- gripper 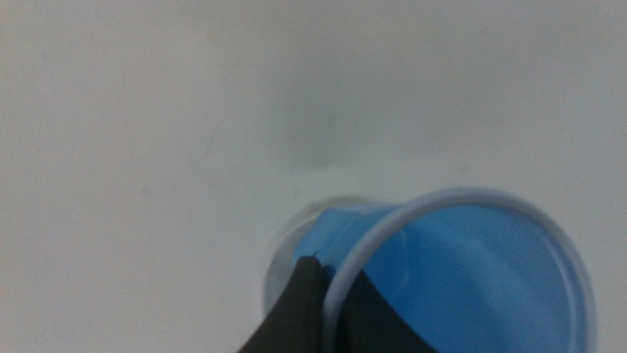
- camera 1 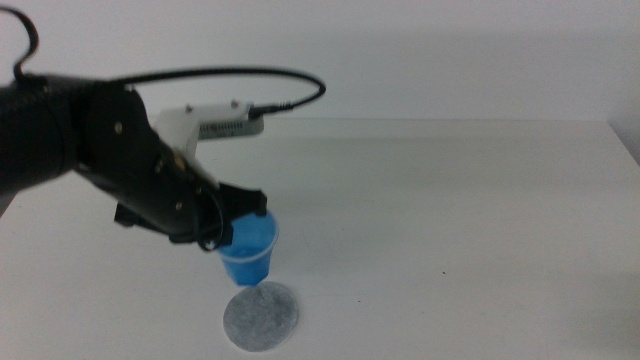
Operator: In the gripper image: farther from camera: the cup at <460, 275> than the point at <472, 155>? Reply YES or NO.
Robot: NO
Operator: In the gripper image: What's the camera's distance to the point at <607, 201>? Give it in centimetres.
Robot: 24.5
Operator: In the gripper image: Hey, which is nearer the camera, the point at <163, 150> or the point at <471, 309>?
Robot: point at <471, 309>
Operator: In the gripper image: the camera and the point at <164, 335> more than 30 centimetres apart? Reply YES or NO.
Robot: NO
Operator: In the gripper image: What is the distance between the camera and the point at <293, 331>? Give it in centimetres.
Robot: 8.0
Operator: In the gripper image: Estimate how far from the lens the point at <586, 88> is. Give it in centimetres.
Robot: 24.5
